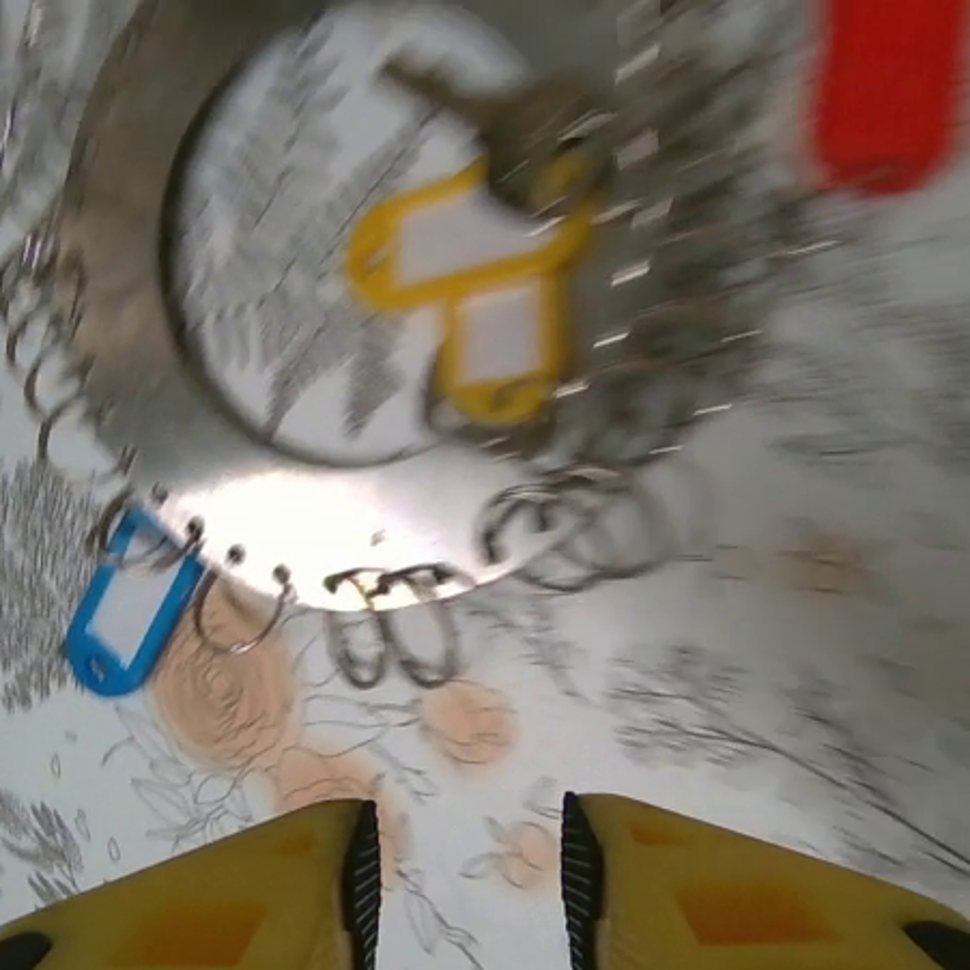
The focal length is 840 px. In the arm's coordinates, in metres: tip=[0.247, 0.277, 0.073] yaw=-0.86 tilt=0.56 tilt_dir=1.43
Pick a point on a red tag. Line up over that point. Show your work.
Red tag: at (895, 54)
Spot straight below the gripper: (596, 705)
Error right in the picture ≈ 0.048 m
Error up in the picture ≈ 0.101 m
Picture right, in the arm's axes = (cos(yaw), sin(yaw)) = (cos(-0.86), sin(-0.86)) = (0.652, -0.758)
Picture up, in the arm's axes = (-sin(yaw), cos(yaw)) = (0.758, 0.652)
Move = error right × picture right + error up × picture up = 0.048 × (0.652, -0.758) + 0.101 × (0.758, 0.652) = (0.108, 0.029) m
Goal = tip + move = (0.247, 0.277) + (0.108, 0.029) = (0.355, 0.306) m
Distance to move = √(0.108² + 0.029²) = 0.112 m
Lined up before moving (within 0.02 m)? 0.112 ≥ 0.02, so no
